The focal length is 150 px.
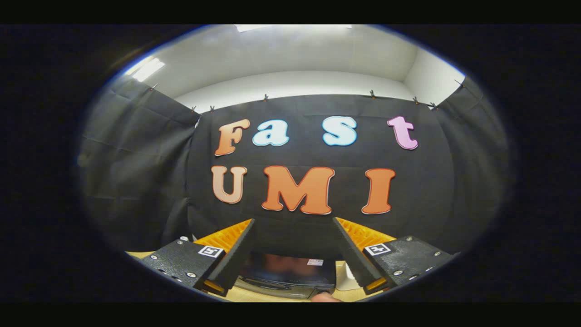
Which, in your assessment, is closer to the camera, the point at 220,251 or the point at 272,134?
the point at 220,251

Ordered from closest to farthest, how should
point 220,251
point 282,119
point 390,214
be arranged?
point 220,251
point 390,214
point 282,119

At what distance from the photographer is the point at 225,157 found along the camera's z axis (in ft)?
2.99

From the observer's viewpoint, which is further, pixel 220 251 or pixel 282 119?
pixel 282 119

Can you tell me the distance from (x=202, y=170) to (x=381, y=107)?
4.441 feet

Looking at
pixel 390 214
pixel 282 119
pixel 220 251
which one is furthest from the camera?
pixel 282 119

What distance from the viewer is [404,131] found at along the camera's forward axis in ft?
2.35

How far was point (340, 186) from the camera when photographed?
724mm

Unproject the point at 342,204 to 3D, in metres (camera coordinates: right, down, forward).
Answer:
(0.237, 0.202, 0.702)

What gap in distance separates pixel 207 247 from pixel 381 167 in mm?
825

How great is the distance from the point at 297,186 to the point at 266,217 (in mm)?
262

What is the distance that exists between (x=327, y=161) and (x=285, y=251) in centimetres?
61.2

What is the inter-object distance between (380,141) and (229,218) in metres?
1.05

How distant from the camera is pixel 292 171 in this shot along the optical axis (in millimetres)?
792

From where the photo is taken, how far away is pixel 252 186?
32.47 inches

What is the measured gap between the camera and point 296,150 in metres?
0.82

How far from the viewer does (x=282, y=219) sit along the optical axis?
0.75 m

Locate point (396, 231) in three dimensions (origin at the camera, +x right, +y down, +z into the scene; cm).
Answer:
(56.1, 39.0, 60.5)

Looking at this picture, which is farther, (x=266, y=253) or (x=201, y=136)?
(x=201, y=136)

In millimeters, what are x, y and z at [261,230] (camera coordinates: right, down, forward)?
(-189, 396, 757)

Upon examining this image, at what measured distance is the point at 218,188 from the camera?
2.874 feet

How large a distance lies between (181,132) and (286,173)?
980mm

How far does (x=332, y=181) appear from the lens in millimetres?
738
